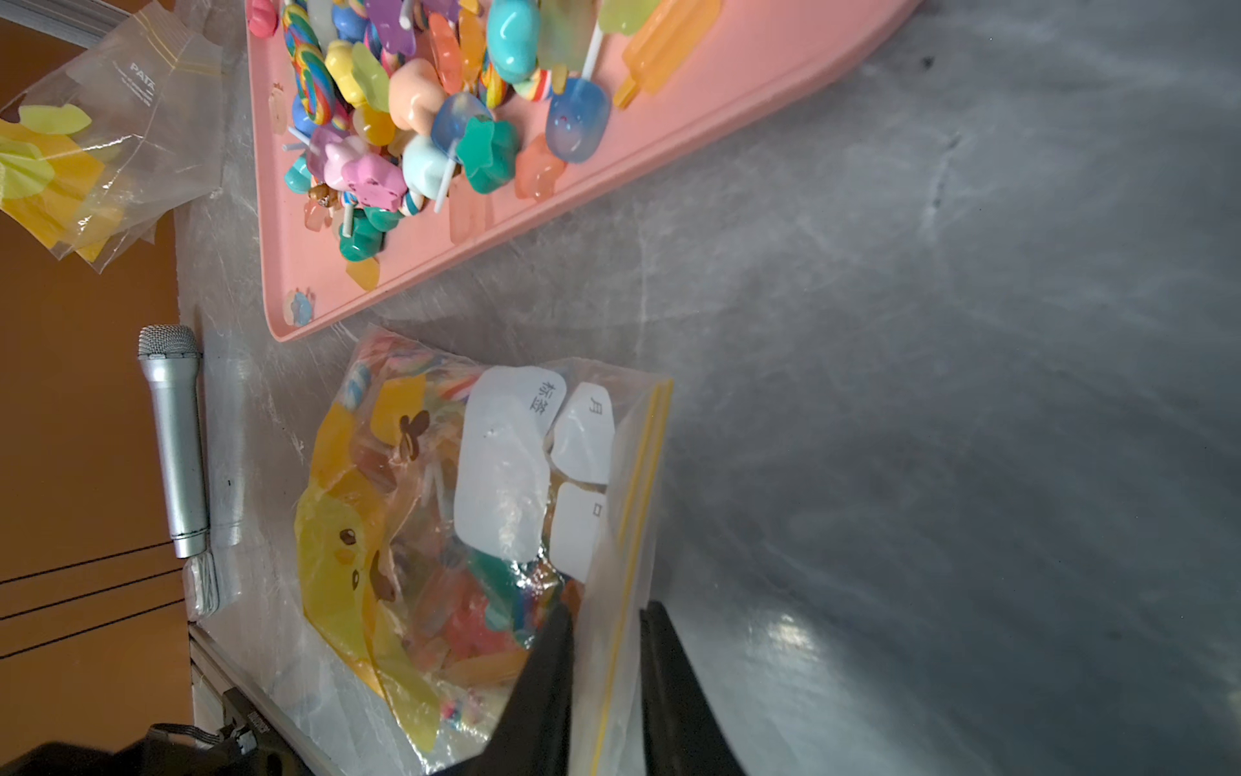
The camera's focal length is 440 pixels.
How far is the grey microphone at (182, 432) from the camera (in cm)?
44.4
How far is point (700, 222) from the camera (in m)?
0.120
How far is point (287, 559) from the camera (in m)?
0.332
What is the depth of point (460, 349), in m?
0.190
